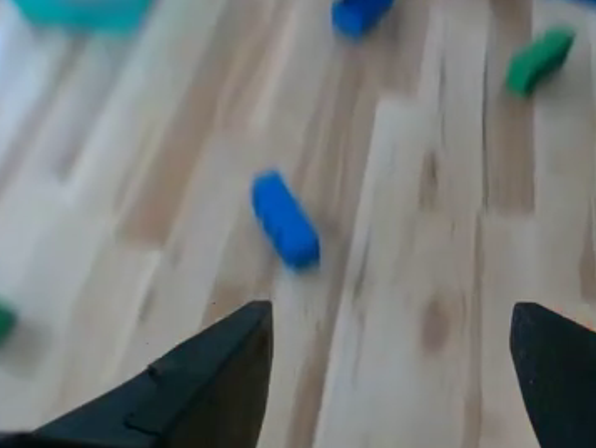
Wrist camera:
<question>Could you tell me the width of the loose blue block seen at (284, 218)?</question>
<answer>about 32 millimeters</answer>
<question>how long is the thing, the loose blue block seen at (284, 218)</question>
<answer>about 73 millimeters</answer>
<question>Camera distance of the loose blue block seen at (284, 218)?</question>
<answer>about 365 millimeters</answer>
